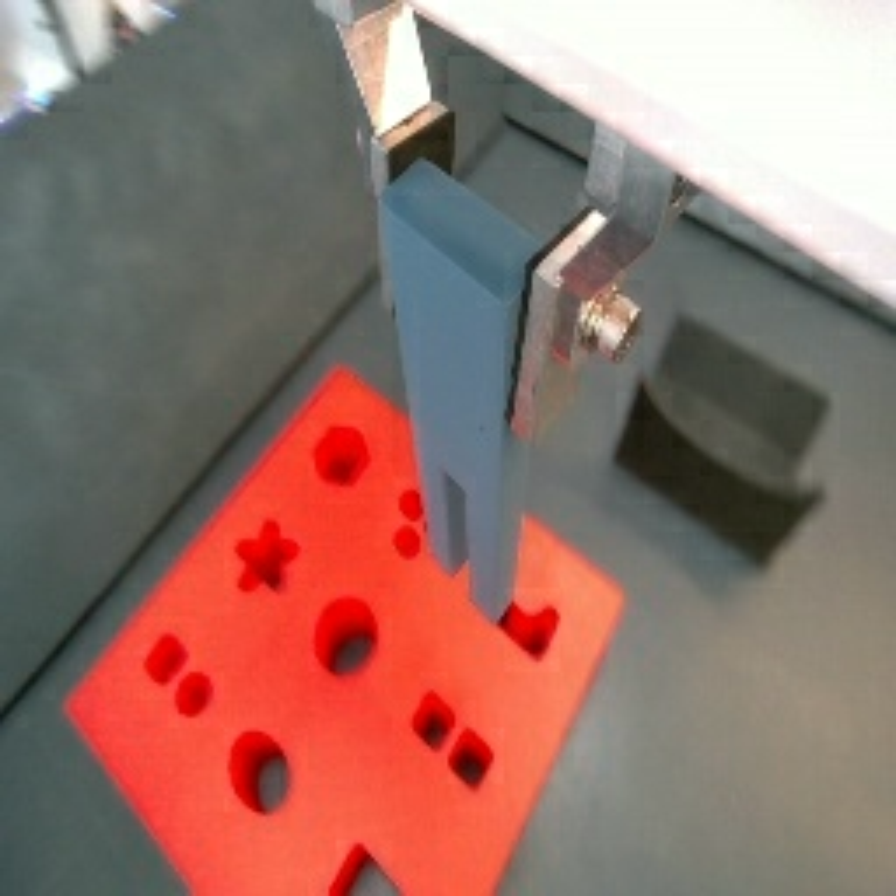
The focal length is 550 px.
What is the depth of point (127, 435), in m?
0.39
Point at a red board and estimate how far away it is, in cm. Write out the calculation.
Position in the image: (425, 754)
Edge pixels: (182, 561), (521, 832)
Span in the image = sqrt((521 - 182)**2 + (832 - 561)**2) = 434 px
Physical span ~ 22.9 cm
Depth = focal length * physical span / span in the image = 550 * 22.9 / 434 = 29.0 cm
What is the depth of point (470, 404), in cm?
14.6
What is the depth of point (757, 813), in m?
0.32
